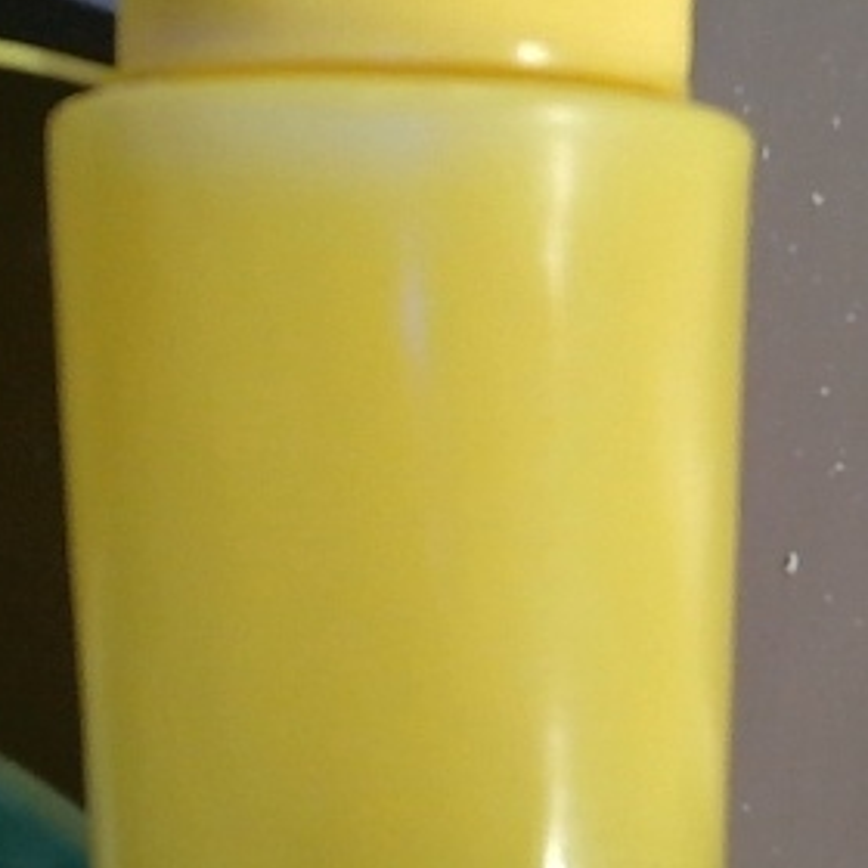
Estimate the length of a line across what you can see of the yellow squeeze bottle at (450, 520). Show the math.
True size ≈ 4.8 cm
Edge pixels: (69, 520), (736, 520)
Size in the image = 736 - 69 = 667 px
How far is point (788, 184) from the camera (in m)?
0.20
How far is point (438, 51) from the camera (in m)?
0.07
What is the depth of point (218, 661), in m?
0.08
